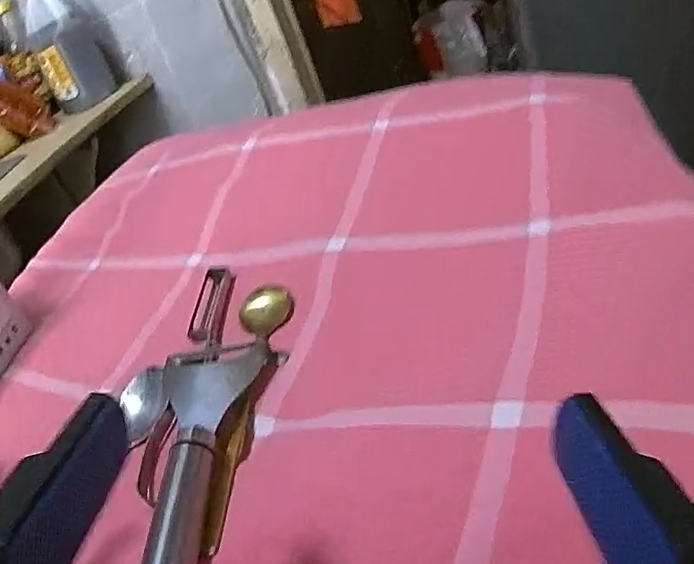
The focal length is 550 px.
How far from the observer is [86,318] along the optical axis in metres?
0.322

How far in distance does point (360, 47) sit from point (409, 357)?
1.441 m

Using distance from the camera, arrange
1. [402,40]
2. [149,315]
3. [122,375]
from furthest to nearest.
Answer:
[402,40] → [149,315] → [122,375]

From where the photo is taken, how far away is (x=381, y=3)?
1.403 metres

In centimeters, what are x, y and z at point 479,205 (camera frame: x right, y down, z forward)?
(6.5, -3.7, 26.2)

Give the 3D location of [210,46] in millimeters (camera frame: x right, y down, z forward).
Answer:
(-207, -357, 763)

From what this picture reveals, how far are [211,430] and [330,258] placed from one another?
112 mm

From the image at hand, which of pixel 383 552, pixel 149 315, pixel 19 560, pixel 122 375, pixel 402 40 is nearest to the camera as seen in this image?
pixel 19 560

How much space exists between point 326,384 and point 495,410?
0.242 feet

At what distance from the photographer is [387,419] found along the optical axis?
188 millimetres

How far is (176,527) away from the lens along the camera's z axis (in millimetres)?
162

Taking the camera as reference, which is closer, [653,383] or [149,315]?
[653,383]

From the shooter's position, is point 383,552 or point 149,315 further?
point 149,315

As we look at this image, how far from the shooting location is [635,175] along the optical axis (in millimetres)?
233

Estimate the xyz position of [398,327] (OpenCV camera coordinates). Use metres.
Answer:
(0.021, 0.019, 0.227)

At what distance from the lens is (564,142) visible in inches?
10.49

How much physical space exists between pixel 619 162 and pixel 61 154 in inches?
26.86

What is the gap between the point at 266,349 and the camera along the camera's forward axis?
0.242 meters

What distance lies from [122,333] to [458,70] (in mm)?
1471

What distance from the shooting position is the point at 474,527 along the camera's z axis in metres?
0.142

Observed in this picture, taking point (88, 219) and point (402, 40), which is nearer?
point (88, 219)

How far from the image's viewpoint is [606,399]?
158 millimetres

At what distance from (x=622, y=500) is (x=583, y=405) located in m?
0.025
